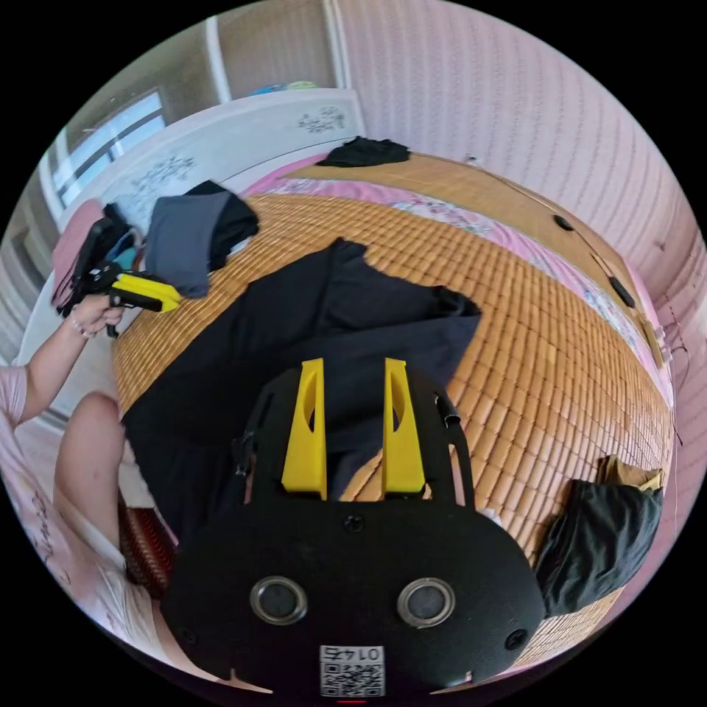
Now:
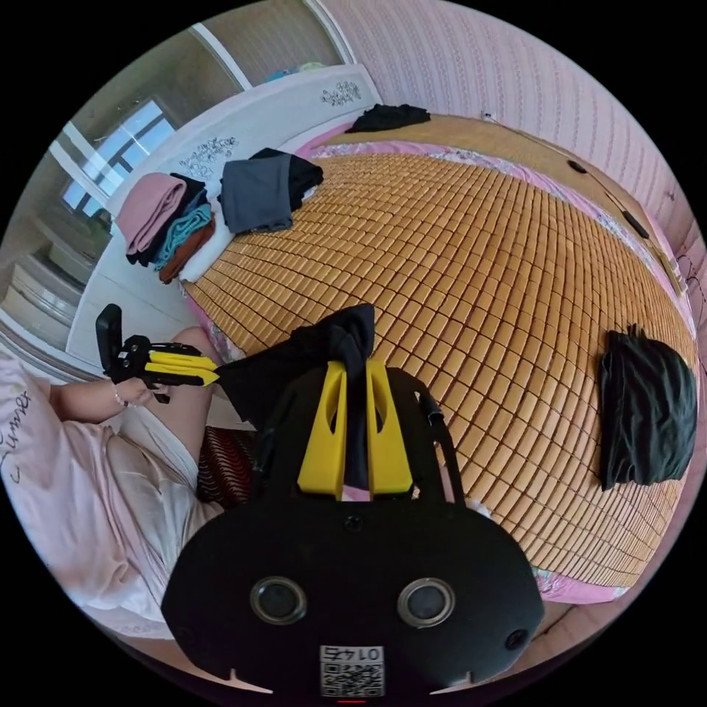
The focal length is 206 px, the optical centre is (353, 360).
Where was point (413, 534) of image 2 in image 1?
on the gripper
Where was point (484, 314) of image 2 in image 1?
hidden
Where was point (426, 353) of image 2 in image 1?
hidden
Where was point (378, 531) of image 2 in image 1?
on the gripper
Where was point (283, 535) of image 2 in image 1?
on the gripper
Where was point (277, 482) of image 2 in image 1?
on the gripper
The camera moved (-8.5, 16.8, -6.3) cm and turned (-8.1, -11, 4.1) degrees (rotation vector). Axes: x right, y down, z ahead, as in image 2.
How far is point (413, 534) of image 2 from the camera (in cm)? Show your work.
Same point in image 1: it moves with the camera, so can't triangulate
Depth ≈ 4.0 cm
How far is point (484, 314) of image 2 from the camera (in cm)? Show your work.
Same point in image 1: hidden, so can't triangulate
Depth ≈ 24.9 cm
